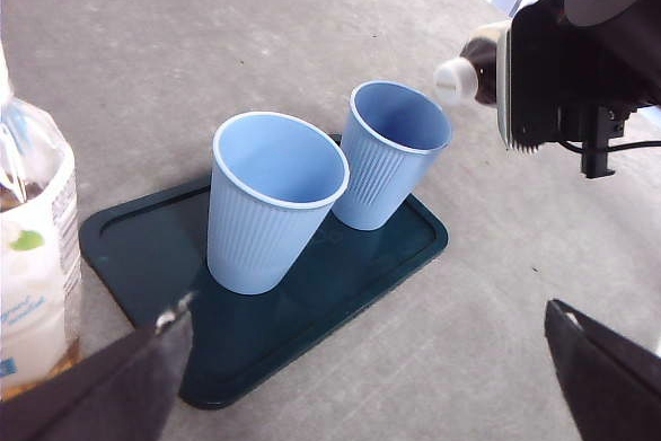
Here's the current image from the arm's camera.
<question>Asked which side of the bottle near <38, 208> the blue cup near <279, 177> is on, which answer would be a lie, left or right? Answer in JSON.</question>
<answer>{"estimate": "left"}</answer>
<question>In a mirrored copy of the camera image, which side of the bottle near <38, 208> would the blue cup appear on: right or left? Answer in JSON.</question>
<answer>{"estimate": "left"}</answer>
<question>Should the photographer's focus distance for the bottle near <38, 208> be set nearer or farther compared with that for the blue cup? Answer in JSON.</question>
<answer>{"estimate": "nearer"}</answer>
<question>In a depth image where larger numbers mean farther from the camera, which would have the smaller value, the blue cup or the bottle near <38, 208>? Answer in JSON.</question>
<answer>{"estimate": "the bottle"}</answer>
